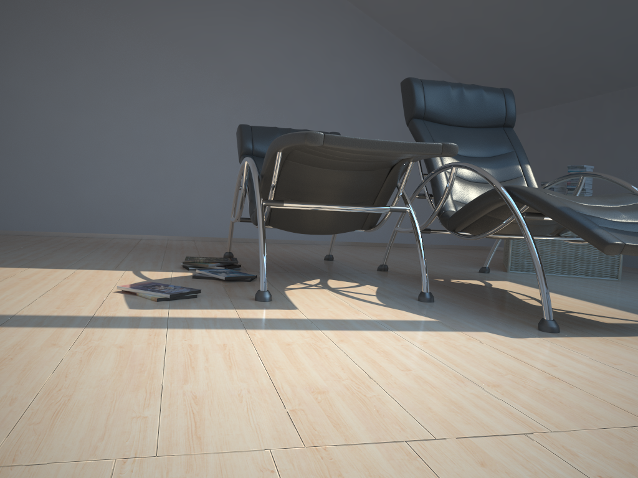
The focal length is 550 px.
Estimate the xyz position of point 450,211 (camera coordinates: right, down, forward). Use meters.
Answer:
(0.70, -0.15, 2.96)

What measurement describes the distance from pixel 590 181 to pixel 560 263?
0.66 metres

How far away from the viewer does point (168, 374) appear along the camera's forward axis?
1.32m

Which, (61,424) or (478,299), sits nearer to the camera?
(61,424)

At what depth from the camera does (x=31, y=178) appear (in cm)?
508

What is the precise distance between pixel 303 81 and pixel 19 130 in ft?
8.86

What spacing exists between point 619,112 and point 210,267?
365cm

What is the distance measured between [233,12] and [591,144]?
141 inches

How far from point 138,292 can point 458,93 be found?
2309mm

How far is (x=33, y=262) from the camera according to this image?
10.6 ft

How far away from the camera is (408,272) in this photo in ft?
12.1

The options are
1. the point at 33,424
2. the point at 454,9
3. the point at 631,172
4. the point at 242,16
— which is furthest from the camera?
the point at 242,16

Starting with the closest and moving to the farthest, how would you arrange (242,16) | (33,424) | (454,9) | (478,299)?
1. (33,424)
2. (478,299)
3. (454,9)
4. (242,16)

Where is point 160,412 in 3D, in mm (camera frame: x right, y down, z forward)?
(-312, 342, 1089)

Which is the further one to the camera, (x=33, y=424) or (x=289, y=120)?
(x=289, y=120)

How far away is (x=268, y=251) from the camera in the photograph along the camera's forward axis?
4.75 metres

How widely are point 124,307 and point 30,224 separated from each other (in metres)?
3.62

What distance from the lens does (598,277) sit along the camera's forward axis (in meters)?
3.83

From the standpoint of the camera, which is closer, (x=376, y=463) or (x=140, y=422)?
(x=376, y=463)

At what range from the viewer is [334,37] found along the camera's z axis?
18.6ft

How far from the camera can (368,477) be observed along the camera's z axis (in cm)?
87

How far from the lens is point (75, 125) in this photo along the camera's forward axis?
5.13m

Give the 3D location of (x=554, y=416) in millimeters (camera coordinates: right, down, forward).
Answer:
(499, 377, 1172)
